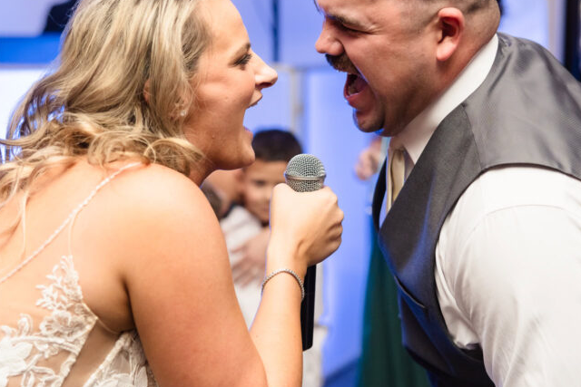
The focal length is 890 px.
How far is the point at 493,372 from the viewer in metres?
1.29

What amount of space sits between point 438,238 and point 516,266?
0.17 meters

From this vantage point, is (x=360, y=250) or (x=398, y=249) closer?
(x=398, y=249)

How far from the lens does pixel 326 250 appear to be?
1474 millimetres

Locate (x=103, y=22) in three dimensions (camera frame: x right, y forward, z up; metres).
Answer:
(-0.29, 1.35, 0.26)

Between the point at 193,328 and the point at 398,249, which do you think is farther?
the point at 398,249

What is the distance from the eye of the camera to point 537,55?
152cm

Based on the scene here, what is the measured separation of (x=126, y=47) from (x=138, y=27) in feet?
0.12

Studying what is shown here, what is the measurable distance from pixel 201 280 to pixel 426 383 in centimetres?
172

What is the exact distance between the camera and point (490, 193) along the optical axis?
1.30m

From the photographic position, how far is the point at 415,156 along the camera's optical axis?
1.57 metres

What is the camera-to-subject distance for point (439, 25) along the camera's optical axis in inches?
56.8

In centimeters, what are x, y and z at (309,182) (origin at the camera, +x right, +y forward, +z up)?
(3, 153, 2)

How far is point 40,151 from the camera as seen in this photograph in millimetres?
1343

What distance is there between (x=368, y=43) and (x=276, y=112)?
8.31 ft

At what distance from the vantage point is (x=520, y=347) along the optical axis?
1216 millimetres

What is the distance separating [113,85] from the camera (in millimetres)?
1328

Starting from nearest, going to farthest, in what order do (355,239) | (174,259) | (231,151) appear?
(174,259) < (231,151) < (355,239)

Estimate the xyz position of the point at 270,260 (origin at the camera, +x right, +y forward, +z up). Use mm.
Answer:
(-31, 1395, -105)

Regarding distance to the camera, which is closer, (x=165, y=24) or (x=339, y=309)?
(x=165, y=24)

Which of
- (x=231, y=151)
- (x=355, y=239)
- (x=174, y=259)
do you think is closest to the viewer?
(x=174, y=259)

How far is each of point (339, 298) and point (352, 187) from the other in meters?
0.63

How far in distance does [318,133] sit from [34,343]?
3598 millimetres
